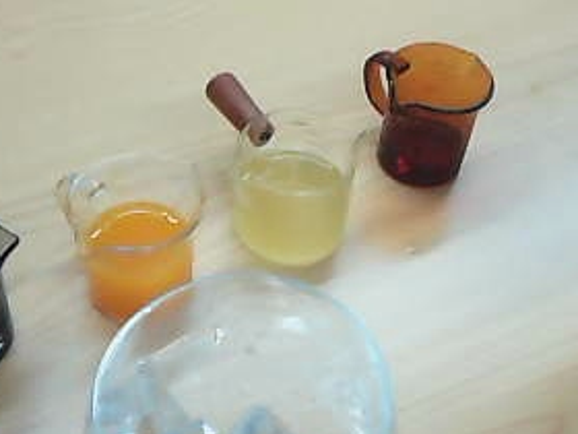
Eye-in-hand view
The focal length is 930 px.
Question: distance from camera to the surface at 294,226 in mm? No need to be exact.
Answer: About 463 mm.

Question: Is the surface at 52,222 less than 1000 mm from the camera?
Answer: Yes.

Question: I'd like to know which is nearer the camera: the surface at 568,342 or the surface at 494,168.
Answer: The surface at 568,342.

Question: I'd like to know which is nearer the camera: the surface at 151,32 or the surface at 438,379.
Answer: The surface at 438,379.

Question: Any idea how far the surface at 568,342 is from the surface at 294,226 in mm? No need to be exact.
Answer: About 149 mm.

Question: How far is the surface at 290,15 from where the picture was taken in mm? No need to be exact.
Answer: About 618 mm.

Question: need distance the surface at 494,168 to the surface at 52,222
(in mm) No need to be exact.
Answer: About 247 mm.

